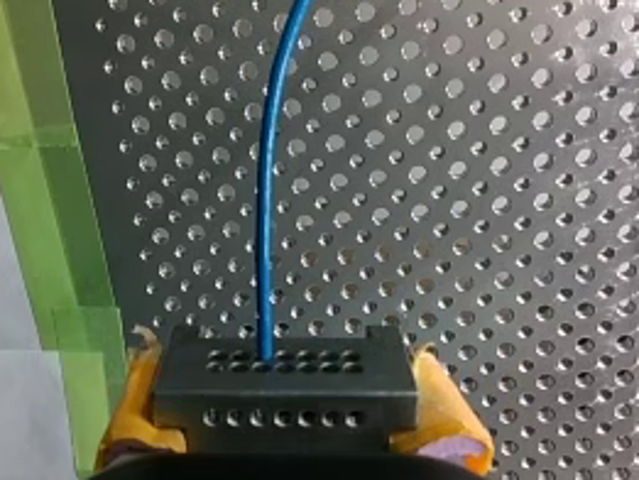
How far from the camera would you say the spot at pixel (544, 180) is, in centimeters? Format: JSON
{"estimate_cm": 37.7}
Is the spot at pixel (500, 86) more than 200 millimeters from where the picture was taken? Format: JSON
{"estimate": true}
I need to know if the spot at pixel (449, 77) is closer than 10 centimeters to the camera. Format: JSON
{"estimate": false}
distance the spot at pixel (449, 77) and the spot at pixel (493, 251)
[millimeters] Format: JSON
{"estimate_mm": 91}
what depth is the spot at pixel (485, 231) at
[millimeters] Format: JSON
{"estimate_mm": 387}
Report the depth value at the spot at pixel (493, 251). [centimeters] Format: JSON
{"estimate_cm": 38.9}
